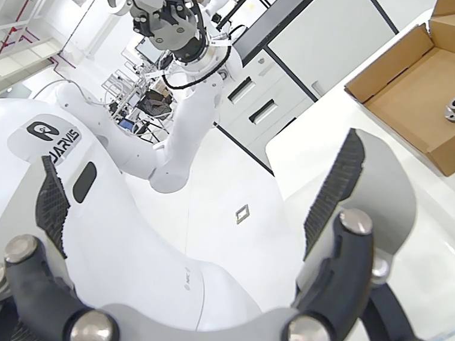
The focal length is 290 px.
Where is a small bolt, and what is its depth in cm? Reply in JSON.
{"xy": [22, 246], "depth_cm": 7.9}
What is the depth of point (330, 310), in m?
0.059
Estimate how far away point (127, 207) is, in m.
0.420
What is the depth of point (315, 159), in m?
0.714
